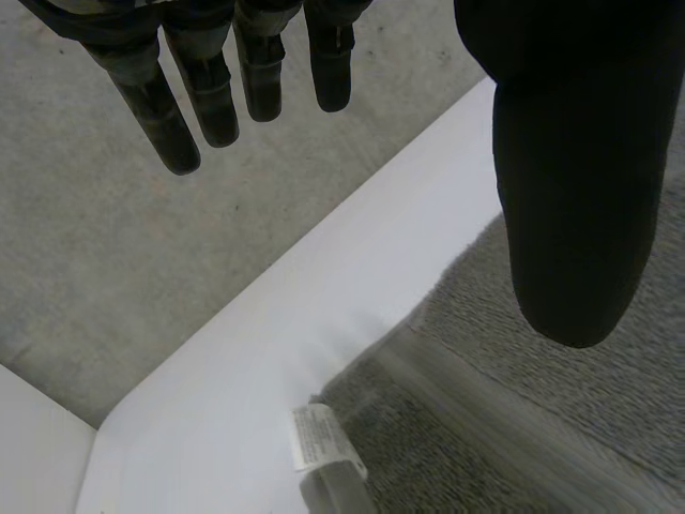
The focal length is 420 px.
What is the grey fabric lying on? A smooth white surface
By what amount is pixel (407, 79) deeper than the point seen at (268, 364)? Approximately 25.1 cm.
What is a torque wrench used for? Tightening bolts to a set torque
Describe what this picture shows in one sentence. Dark robotic fingers hang over a white surface partly covered by grey fabric with a printed tag at its edge.
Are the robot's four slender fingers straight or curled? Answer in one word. Straight
